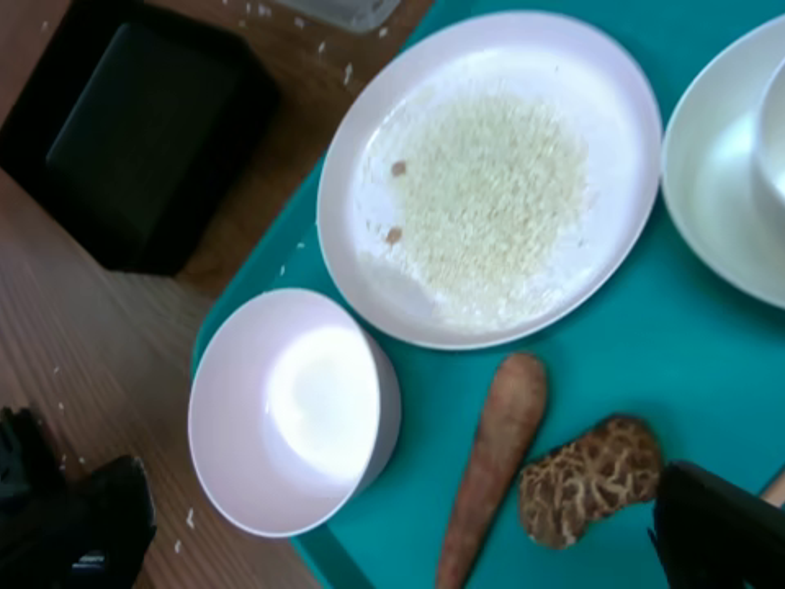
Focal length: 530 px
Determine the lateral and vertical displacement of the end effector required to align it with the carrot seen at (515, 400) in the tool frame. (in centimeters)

right 4.9 cm; down 6.7 cm

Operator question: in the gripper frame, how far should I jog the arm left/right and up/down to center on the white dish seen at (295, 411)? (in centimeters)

left 6.3 cm; down 12.0 cm

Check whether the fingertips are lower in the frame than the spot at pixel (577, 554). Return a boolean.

false

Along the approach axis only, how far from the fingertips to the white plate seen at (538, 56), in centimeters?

about 23.5 cm

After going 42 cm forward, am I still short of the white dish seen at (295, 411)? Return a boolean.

false

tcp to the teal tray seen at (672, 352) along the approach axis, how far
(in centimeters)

about 12.9 cm

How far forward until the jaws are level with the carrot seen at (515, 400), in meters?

about 0.119 m

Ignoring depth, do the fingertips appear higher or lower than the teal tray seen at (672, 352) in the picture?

lower

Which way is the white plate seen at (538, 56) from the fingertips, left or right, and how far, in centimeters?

right 7.1 cm

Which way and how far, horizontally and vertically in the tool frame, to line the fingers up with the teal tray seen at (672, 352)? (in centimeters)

right 11.8 cm; down 4.9 cm

